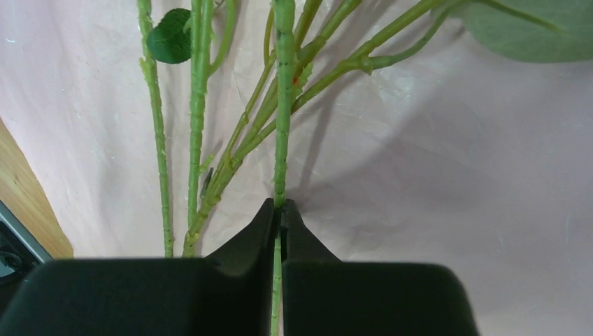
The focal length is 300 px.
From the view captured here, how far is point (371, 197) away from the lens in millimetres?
123

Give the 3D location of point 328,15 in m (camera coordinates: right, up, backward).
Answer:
(0.012, 0.053, -0.105)

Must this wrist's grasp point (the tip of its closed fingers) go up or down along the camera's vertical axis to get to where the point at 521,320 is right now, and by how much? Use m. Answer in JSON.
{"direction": "down", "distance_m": 0.038}

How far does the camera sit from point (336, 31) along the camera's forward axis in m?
0.105

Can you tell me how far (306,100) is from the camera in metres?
0.120

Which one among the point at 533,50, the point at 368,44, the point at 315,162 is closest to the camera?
the point at 533,50

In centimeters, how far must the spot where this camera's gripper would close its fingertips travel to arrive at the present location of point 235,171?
2.9

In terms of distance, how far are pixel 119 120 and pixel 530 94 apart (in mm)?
205

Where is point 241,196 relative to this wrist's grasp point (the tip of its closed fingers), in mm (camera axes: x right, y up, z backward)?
(-22, 4, -9)

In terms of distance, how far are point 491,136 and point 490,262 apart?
4.8 cm

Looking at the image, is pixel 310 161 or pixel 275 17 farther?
pixel 310 161

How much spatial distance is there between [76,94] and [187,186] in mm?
107

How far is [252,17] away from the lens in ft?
0.386

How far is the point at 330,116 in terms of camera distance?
119 millimetres

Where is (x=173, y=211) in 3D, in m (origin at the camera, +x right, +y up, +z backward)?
(-0.079, -0.030, -0.196)

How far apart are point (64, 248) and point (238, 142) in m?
0.311

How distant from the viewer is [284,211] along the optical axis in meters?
0.124

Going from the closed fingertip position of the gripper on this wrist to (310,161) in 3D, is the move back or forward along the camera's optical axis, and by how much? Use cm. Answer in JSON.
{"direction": "back", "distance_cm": 1.9}

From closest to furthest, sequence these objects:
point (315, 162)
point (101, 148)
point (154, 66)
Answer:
point (315, 162) → point (154, 66) → point (101, 148)

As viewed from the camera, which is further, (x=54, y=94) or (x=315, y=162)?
(x=54, y=94)

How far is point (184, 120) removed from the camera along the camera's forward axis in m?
0.158

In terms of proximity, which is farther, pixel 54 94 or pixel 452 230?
pixel 54 94

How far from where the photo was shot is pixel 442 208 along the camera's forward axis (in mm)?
111

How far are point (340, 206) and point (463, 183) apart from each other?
49 millimetres

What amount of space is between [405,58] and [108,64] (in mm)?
164

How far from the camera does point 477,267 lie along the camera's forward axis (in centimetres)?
11.3

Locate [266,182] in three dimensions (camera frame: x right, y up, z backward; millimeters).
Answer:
(-13, -8, -146)
